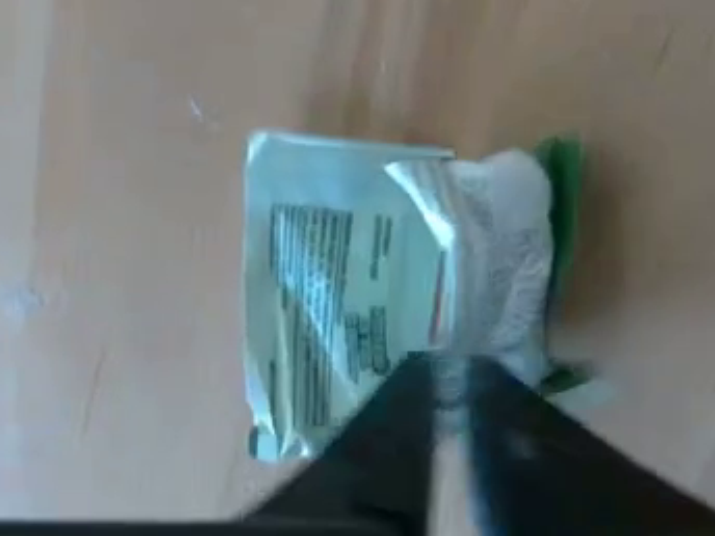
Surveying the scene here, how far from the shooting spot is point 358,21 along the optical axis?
0.108 metres

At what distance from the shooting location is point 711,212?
0.347 feet

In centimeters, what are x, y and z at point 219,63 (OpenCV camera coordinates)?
(-2.3, -3.4, 11.4)

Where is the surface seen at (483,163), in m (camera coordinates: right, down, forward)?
(0.020, -0.017, 0.108)

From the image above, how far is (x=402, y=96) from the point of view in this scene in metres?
0.110

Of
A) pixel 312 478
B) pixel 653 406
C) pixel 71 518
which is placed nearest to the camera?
pixel 312 478

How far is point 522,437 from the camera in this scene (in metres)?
0.078

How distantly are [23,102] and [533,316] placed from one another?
0.319 ft

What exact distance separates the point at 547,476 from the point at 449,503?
68 millimetres

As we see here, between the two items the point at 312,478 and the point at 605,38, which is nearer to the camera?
the point at 312,478

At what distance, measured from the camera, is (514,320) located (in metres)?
0.107

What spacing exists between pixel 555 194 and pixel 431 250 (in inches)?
0.88

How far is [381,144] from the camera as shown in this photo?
111mm

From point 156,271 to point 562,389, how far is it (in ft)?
0.254

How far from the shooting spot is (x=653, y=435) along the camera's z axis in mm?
119

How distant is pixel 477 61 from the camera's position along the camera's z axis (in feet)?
0.348

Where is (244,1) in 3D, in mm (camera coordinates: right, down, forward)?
(-18, -43, 111)

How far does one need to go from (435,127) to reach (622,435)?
0.215 feet

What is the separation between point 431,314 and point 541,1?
53mm

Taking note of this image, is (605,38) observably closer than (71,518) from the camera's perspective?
Yes

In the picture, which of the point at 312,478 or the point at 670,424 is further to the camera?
the point at 670,424

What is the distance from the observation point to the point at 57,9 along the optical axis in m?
0.117

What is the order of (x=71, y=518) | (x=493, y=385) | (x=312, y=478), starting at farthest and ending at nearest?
(x=71, y=518)
(x=493, y=385)
(x=312, y=478)
